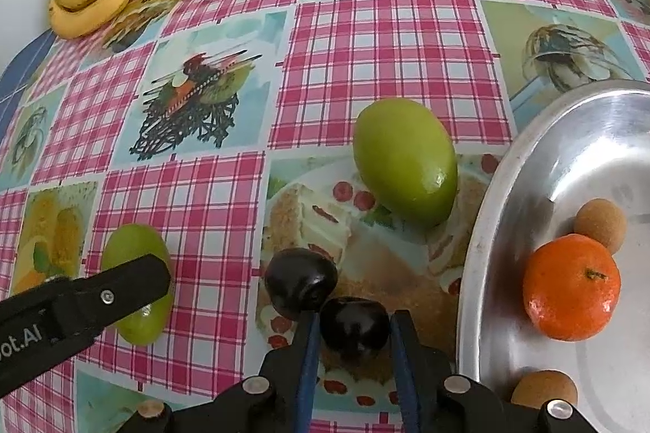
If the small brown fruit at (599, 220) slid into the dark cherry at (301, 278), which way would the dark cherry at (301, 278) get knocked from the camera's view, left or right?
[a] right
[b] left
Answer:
b
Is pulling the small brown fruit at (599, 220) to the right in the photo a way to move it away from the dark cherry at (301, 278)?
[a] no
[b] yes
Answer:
b
